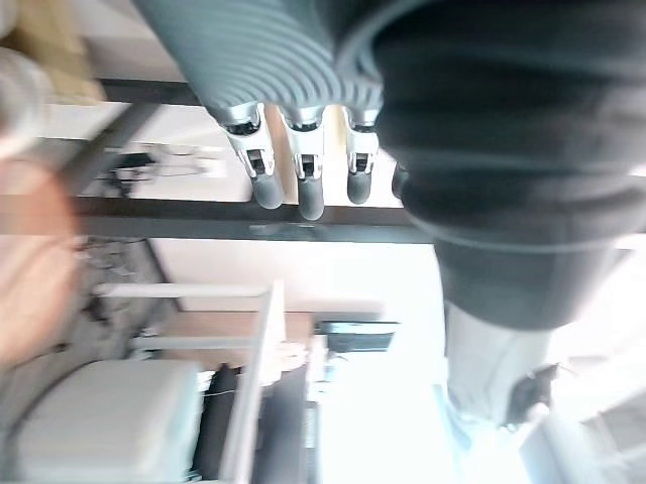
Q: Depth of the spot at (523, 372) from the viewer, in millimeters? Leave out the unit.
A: 77
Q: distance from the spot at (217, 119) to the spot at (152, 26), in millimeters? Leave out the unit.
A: 34
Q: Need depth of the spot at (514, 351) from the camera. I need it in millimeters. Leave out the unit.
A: 73
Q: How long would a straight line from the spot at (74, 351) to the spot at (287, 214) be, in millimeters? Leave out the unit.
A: 1159
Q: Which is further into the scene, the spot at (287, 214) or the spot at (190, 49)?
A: spot at (287, 214)
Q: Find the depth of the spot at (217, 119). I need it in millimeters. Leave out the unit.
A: 96
